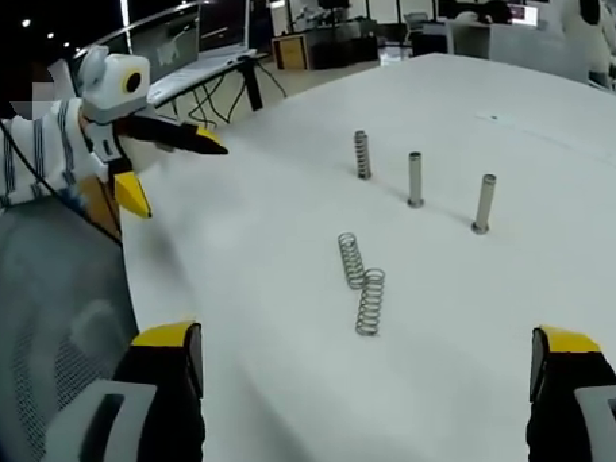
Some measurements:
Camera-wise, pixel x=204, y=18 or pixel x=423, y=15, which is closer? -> pixel x=204, y=18
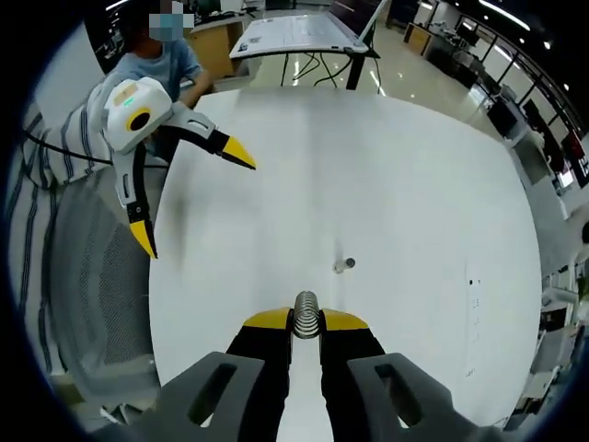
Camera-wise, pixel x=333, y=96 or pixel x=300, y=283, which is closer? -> pixel x=300, y=283
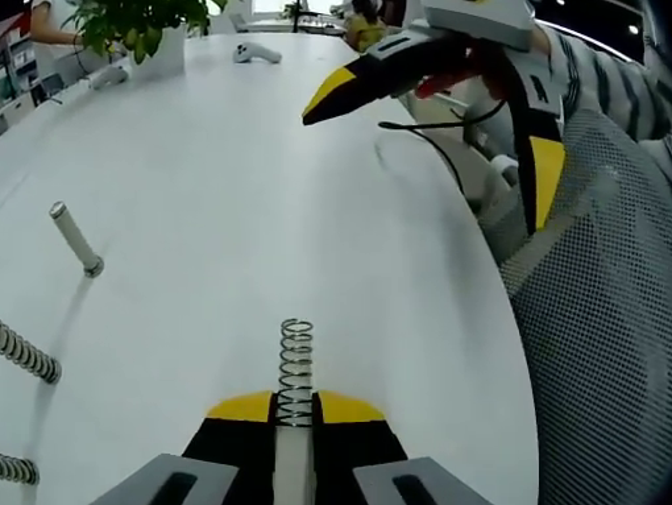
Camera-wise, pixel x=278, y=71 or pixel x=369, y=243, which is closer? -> pixel x=369, y=243
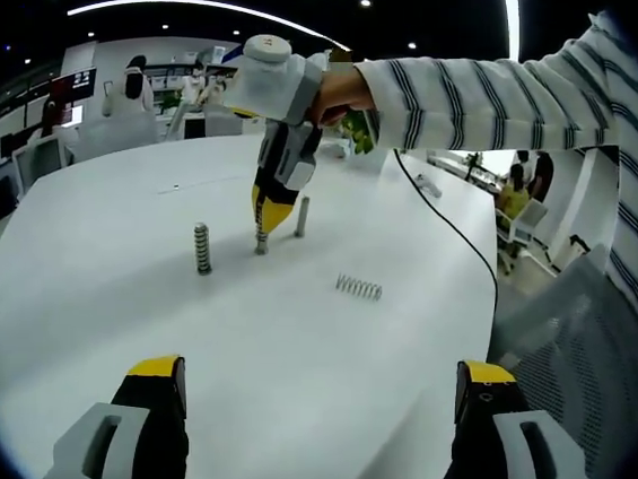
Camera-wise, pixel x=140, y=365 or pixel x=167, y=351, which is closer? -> pixel x=140, y=365
